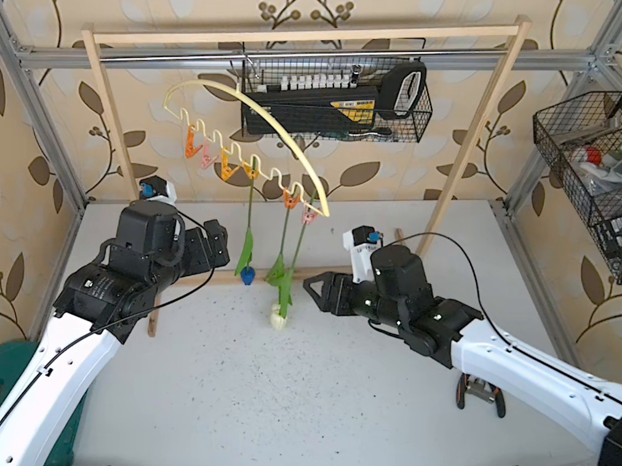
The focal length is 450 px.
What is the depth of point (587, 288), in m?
0.996
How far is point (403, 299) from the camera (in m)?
0.627
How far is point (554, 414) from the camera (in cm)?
48.5
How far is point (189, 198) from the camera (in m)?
1.237
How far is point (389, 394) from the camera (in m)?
0.898
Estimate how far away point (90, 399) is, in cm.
90.5
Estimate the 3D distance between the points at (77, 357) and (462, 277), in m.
0.909
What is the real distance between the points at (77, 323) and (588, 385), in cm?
53.0
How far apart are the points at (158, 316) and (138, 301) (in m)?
0.538
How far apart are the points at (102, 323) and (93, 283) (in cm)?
5.0
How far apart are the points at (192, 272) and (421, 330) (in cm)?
32.2
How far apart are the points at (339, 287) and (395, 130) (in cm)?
39.2
